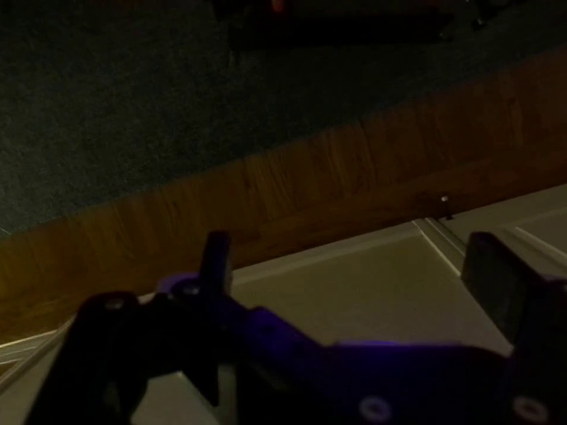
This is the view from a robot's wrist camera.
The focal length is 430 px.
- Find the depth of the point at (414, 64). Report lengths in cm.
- It's about 140.7 centimetres away.
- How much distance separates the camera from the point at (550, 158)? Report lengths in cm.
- I'd say 144.2 centimetres.
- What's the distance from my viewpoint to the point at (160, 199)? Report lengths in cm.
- The point at (160, 199) sits about 158.3 centimetres away.
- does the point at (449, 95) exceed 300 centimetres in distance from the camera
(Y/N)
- N
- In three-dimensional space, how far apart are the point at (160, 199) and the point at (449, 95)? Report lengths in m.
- Straight line: 1.053 metres.
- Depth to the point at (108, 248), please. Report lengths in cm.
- That's 164.9 centimetres.
